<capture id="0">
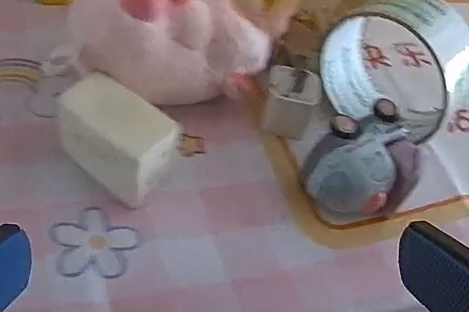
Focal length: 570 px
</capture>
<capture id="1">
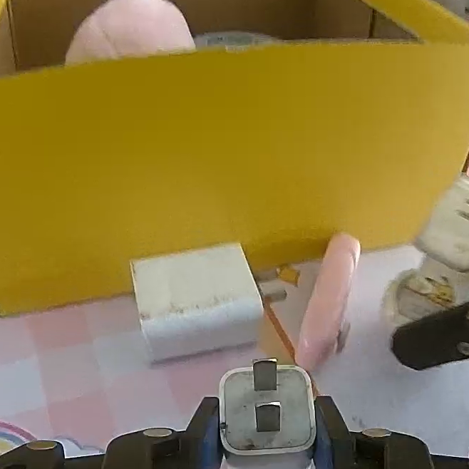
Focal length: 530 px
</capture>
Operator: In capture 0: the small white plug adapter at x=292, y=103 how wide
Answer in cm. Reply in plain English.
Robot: The small white plug adapter at x=292, y=103: about 2.9 cm.
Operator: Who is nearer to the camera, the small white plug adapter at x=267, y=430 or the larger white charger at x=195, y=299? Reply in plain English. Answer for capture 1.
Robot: I'd say the small white plug adapter.
